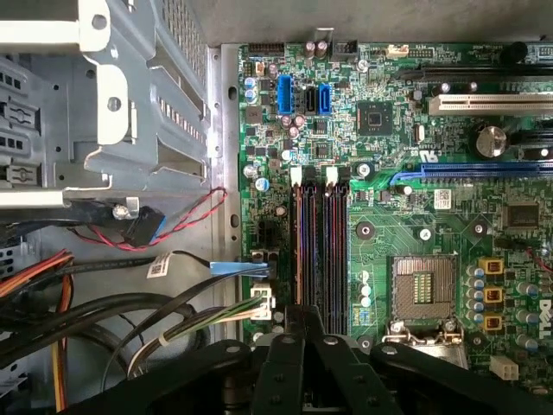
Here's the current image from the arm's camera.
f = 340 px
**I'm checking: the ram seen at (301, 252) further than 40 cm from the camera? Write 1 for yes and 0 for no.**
0

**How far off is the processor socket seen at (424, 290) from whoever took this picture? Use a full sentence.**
The z-distance from the camera to the processor socket seen at (424, 290) is 22.5 cm.

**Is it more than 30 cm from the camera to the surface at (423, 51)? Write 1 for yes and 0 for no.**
0

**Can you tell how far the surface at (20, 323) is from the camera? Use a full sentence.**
The surface at (20, 323) has a depth from the camera of 18.1 cm.

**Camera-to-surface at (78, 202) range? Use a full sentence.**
The surface at (78, 202) sits 14.1 cm from the camera.

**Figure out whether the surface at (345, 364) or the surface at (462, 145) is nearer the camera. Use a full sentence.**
Comparing the surface at (462, 145) with the surface at (345, 364), the nearer to the camera is the surface at (345, 364).

